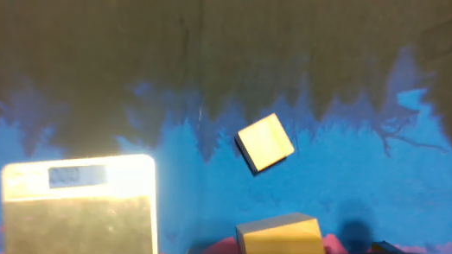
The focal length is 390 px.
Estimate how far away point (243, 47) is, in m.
0.303
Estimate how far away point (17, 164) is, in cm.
28.0
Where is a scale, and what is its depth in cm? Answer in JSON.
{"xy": [79, 204], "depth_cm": 27.5}
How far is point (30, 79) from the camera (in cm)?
29.2
